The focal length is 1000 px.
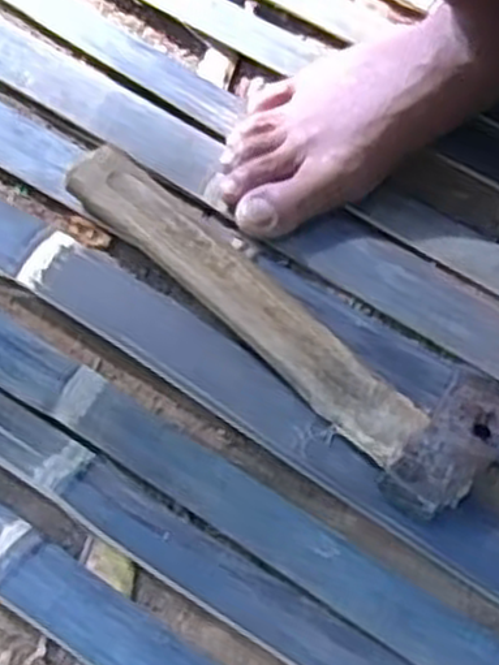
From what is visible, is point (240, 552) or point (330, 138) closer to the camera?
point (240, 552)

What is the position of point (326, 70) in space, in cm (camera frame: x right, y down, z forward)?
(4.5, -15.5, 59.7)

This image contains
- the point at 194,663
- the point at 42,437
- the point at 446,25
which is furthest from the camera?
the point at 446,25

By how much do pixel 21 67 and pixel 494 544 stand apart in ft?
1.279

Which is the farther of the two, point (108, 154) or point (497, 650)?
point (108, 154)

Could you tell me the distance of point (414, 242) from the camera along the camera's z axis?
569 mm

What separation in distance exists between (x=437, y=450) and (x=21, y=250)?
0.804 feet

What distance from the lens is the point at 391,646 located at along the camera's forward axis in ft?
1.506

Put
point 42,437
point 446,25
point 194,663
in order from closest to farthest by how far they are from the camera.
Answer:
point 194,663 < point 42,437 < point 446,25

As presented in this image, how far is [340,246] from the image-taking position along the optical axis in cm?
56.9

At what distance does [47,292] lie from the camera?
53.3cm

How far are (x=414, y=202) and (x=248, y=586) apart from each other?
0.248 meters

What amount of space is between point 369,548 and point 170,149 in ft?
0.839

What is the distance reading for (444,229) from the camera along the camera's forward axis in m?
0.578

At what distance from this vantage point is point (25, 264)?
535mm

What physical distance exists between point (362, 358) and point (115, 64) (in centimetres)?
25.5

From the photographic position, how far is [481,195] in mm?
592

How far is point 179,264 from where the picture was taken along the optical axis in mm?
528

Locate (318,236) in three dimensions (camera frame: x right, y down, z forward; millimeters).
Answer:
(39, -55, 573)

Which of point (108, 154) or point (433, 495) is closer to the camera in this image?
point (433, 495)

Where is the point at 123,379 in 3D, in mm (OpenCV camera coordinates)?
(-68, 25, 532)

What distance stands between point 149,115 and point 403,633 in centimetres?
32.9

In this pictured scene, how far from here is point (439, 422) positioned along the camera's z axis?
0.496 m
